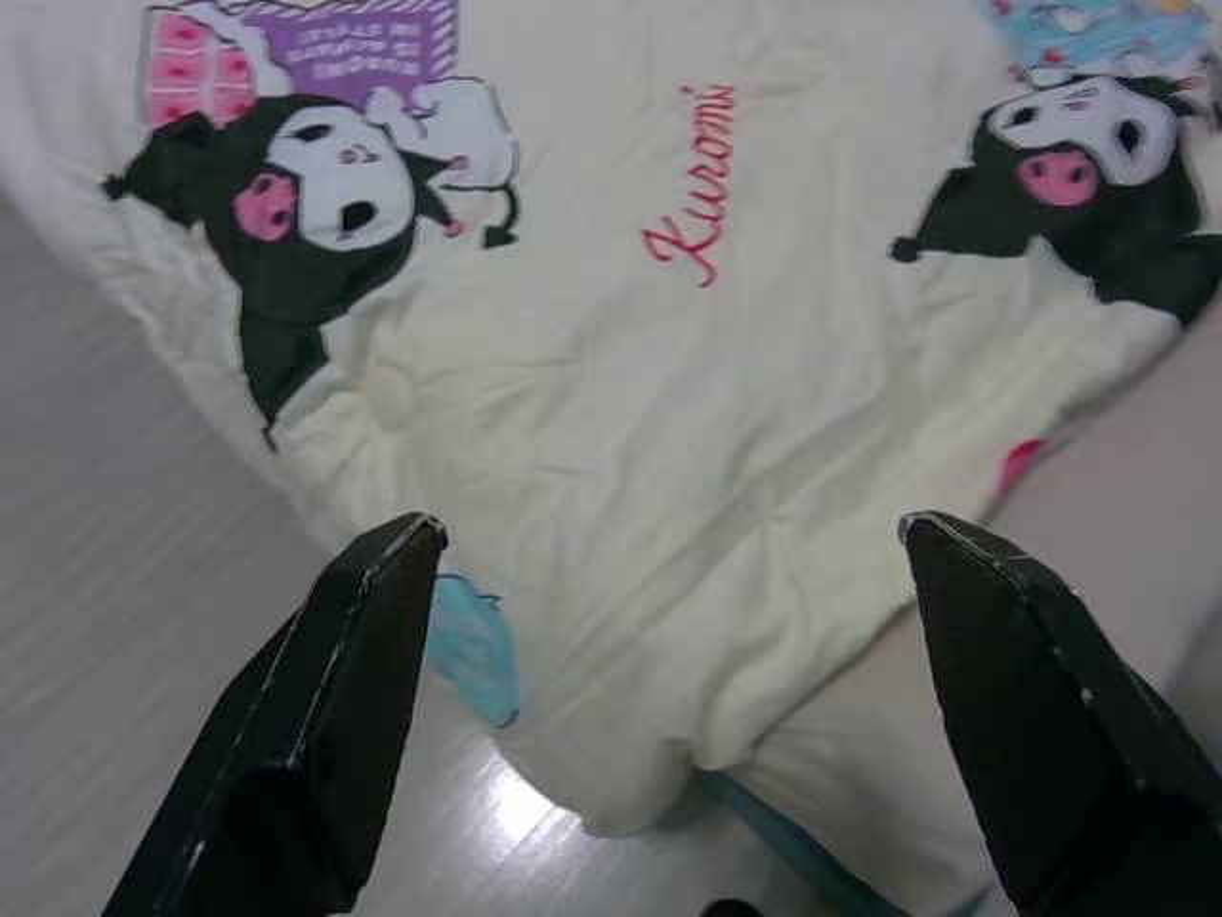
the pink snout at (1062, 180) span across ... 4.5 centimetres
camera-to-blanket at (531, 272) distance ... 41.9 centimetres
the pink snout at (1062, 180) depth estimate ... 44.1 centimetres
